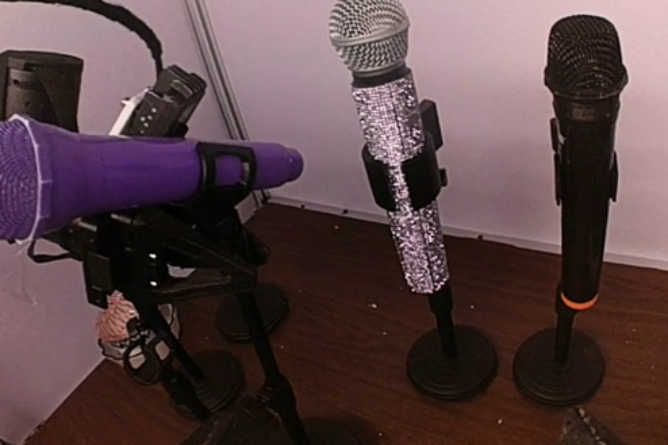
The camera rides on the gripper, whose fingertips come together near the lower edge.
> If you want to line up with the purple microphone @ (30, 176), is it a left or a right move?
Looks like left.
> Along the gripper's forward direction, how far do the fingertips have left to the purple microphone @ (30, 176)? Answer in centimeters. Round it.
6 cm.
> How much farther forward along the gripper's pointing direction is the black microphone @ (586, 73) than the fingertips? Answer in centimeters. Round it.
17 cm.
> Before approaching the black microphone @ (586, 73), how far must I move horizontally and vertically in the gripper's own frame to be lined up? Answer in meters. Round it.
Move 0.10 m right and 0.05 m up.
